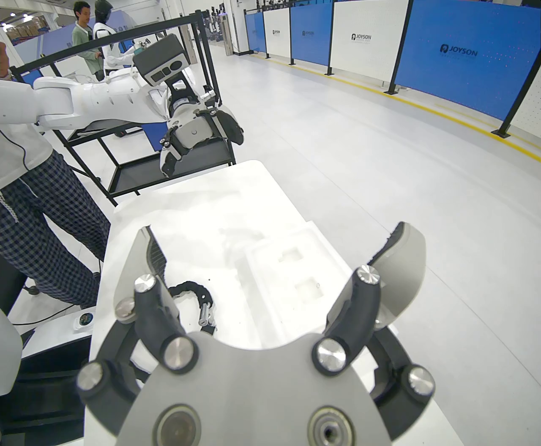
Operator: Please tell me the depth of the lock located at (202, 294) as seen from the camera.
Robot: approx. 462 mm
Operator: Please tell me the depth of the black cart located at (139, 169) as seen from the camera.
Robot: approx. 1253 mm
Operator: Please tell me the depth of the point at (374, 170) as seen from the camera.
Robot: approx. 1593 mm
Operator: Please tell me the depth of the point at (102, 280) as seen from the camera.
Robot: approx. 536 mm
Operator: Please tell me the depth of the point at (299, 312) as seen from the camera.
Robot: approx. 397 mm
Operator: Please tell me the depth of the point at (463, 362) as seen from the camera.
Robot: approx. 743 mm
